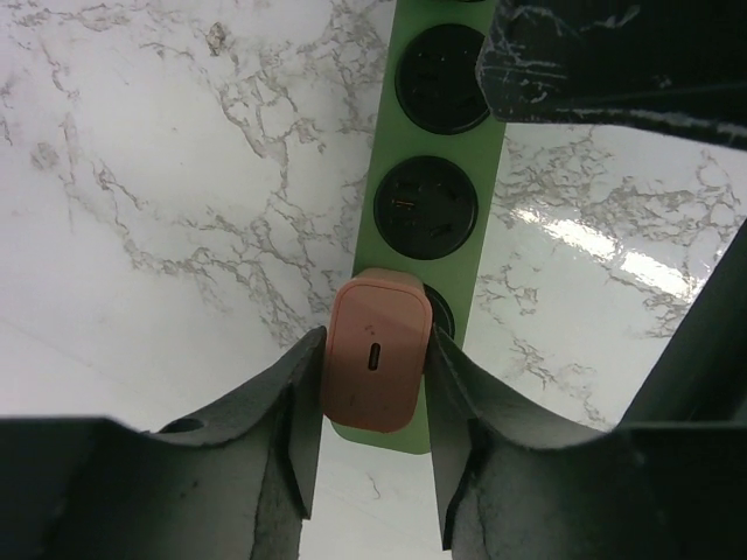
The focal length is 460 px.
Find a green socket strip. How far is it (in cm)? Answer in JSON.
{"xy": [400, 140], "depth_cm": 16.3}
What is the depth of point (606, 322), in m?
0.19
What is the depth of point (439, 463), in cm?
11.0
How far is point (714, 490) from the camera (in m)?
0.03
